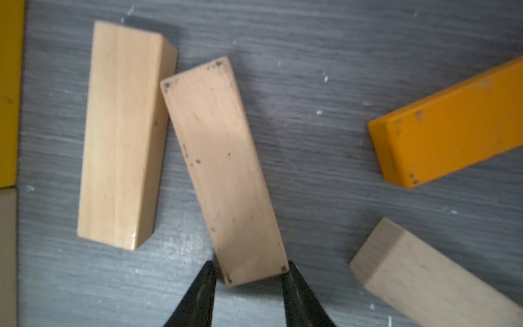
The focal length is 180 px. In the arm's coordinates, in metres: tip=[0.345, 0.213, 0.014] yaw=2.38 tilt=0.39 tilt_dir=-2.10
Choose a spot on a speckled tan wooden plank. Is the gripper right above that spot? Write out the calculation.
Speckled tan wooden plank: at (227, 169)
Where the gripper would land: (254, 269)
Gap right in the image ≈ -0.012 m
Gap up in the image ≈ 0.050 m
Image right, in the arm's axes = (cos(yaw), sin(yaw)) = (cos(2.38), sin(2.38)) = (-0.724, 0.690)
Image up, in the arm's axes = (-sin(yaw), cos(yaw)) = (-0.690, -0.724)
Move = gap right × image right + gap up × image up = -0.012 × (-0.724, 0.690) + 0.050 × (-0.690, -0.724) = (-0.026, -0.044) m
Goal = tip + move = (0.345, 0.213) + (-0.026, -0.044) = (0.319, 0.169) m
Distance to move = √((-0.026)² + (-0.044)²) = 0.051 m
Lined up (within 0.02 m)? 0.051 ≥ 0.02, so no
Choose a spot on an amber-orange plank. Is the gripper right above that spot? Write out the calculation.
Amber-orange plank: at (452, 125)
Where the gripper would land: (254, 269)
Gap right in the image ≈ 0.075 m
Gap up in the image ≈ 0.068 m
Image right, in the arm's axes = (cos(yaw), sin(yaw)) = (cos(2.38), sin(2.38)) = (-0.724, 0.690)
Image up, in the arm's axes = (-sin(yaw), cos(yaw)) = (-0.690, -0.724)
Move = gap right × image right + gap up × image up = 0.075 × (-0.724, 0.690) + 0.068 × (-0.690, -0.724) = (-0.101, 0.003) m
Goal = tip + move = (0.345, 0.213) + (-0.101, 0.003) = (0.244, 0.216) m
Distance to move = √((-0.101)² + 0.003²) = 0.101 m
Lined up (within 0.02 m)? 0.101 ≥ 0.02, so no
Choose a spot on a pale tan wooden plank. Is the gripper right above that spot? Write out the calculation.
Pale tan wooden plank: at (121, 136)
Where the gripper would land: (254, 269)
Gap right in the image ≈ -0.056 m
Gap up in the image ≈ 0.063 m
Image right, in the arm's axes = (cos(yaw), sin(yaw)) = (cos(2.38), sin(2.38)) = (-0.724, 0.690)
Image up, in the arm's axes = (-sin(yaw), cos(yaw)) = (-0.690, -0.724)
Move = gap right × image right + gap up × image up = -0.056 × (-0.724, 0.690) + 0.063 × (-0.690, -0.724) = (-0.003, -0.084) m
Goal = tip + move = (0.345, 0.213) + (-0.003, -0.084) = (0.342, 0.129) m
Distance to move = √((-0.003)² + (-0.084)²) = 0.084 m
Lined up (within 0.02 m)? 0.084 ≥ 0.02, so no
